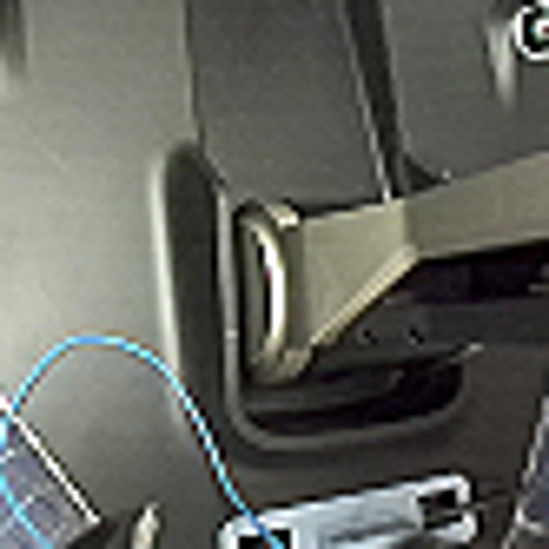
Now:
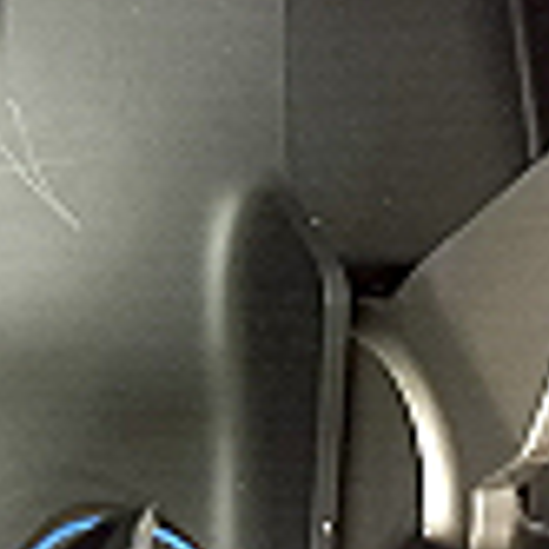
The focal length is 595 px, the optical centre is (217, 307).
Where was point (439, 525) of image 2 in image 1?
[281, 298]
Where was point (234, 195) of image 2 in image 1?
[165, 154]
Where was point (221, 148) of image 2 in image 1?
[155, 128]
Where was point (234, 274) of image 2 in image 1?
[168, 198]
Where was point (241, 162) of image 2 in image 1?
[167, 135]
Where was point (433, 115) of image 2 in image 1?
[299, 111]
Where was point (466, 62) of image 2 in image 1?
[318, 77]
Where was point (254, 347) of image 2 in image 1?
[182, 237]
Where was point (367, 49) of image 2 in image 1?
[248, 72]
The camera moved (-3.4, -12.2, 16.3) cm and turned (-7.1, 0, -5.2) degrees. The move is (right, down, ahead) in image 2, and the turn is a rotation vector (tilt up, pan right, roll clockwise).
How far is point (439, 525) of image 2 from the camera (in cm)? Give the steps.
In image 1: (281, 298)
Lens distortion: small
Without the rotation = (281, 298) rotated by (7.1, 0, 5.2) degrees = (286, 230)
Disparity in y = 230 − 525 = -295 px
Pixels from centre = 230 − 307 = -77 px
Depth = (focal length × move down − pixels from centre × move ahead) / disparity = (595 × (-12.2) − (-77) × 16.3) / (-295) = (-7259 − (-1255.1)) / (-295) = -6003.9 / (-295) = 20.4 cm
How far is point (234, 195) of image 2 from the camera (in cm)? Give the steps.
In image 1: (165, 154)
Lens distortion: small
Without the rotation = (165, 154) rotated by (7.1, 0, 5.2) degrees = (181, 68)
Disparity in y = 68 − 195 = -127 px
Pixels from centre = 68 − 307 = -239 px
Depth = (focal length × move down − pixels from centre × move ahead) / disparity = (595 × (-12.2) − (-239) × 16.3) / (-127) = (-7259 − (-3895.7)) / (-127) = -3363.3 / (-127) = 26.5 cm
